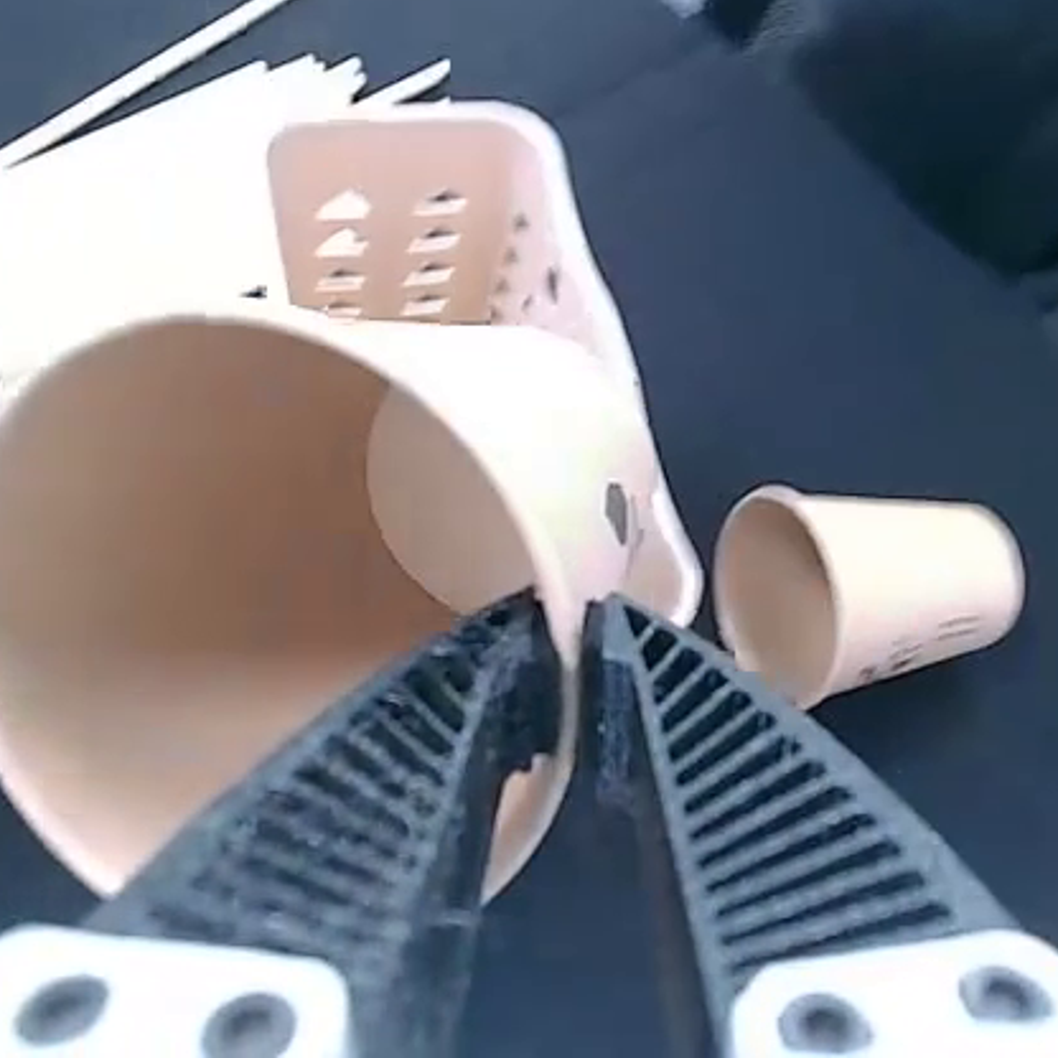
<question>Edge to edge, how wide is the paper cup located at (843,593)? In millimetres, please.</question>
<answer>~61 millimetres</answer>
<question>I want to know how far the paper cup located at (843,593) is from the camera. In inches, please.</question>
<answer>~13.8 inches</answer>
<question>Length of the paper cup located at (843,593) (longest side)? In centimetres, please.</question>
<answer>~10.2 centimetres</answer>
